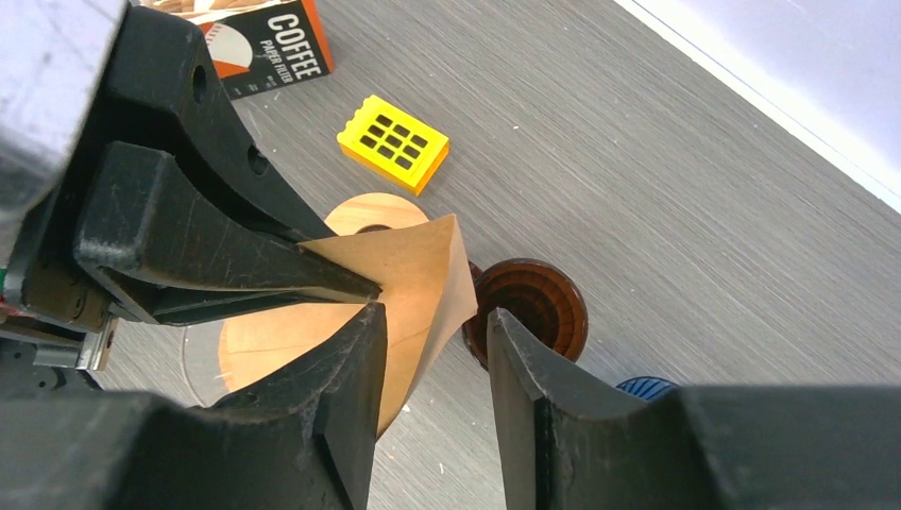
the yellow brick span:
4.1 inches
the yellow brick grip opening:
2.8 inches
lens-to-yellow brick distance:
18.6 inches
